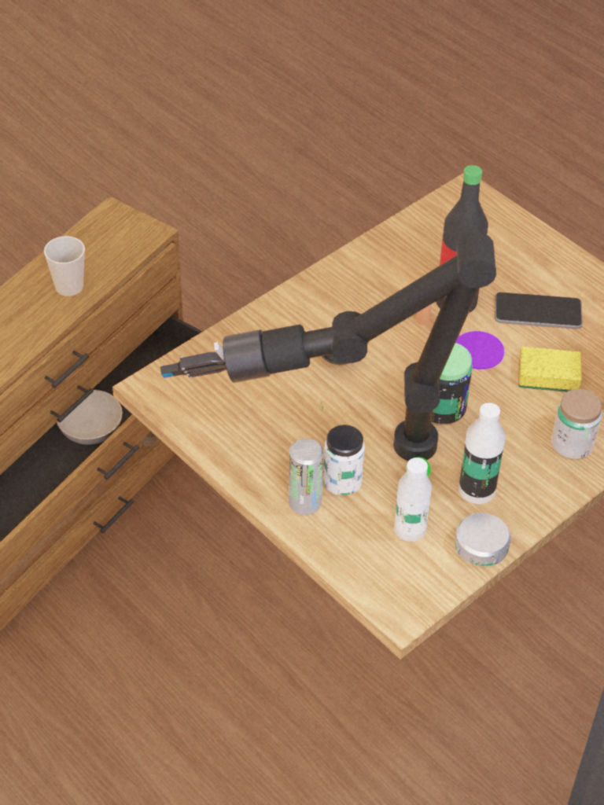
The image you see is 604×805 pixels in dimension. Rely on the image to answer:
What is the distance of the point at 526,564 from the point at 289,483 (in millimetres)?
1257

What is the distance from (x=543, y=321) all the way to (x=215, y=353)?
2.184 feet

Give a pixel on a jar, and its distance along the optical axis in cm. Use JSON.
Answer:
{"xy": [576, 424], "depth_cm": 248.2}

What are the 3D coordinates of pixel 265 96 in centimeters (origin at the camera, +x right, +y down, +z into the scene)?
(-11.1, -92.9, 468.1)

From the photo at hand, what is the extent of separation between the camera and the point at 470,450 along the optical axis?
2399 mm

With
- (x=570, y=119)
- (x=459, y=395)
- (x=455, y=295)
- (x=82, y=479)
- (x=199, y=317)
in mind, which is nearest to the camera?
(x=455, y=295)

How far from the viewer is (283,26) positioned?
16.159ft

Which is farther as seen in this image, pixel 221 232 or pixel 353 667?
pixel 221 232

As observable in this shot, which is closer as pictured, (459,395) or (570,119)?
(459,395)

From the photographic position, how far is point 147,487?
12.027ft

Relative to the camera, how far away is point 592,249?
424.8cm

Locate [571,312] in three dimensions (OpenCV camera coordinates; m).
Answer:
(0.482, -0.161, 2.763)

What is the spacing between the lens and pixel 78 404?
10.873 feet

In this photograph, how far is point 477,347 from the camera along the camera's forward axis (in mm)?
2708

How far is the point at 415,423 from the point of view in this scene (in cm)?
248.2

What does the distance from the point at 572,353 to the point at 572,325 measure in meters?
0.101

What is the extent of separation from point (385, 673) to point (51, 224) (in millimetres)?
1680

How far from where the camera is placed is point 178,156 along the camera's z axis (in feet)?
14.717
